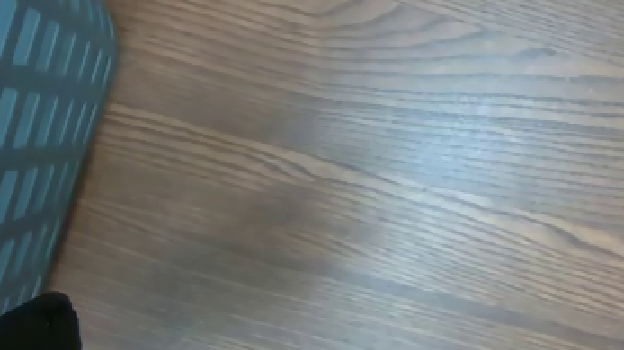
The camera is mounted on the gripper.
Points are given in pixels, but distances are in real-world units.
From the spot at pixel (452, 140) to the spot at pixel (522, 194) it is 64 mm.
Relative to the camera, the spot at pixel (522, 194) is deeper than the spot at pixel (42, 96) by 118 mm.
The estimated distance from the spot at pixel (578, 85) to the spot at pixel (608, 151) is 54 mm.
